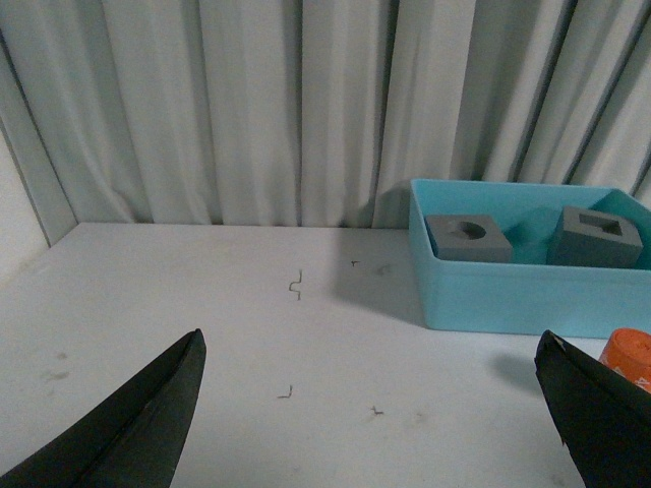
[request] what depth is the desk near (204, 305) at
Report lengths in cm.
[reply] Around 52.3 cm.
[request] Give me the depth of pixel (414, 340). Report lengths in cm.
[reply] Around 47.1 cm.
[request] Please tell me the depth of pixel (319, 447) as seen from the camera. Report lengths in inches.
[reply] Around 14.0 in.
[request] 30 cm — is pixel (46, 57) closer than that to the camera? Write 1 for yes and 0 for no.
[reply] 0
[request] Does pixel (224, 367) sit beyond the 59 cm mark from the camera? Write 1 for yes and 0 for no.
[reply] 0
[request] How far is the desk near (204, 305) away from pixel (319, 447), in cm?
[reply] Around 24.8 cm.
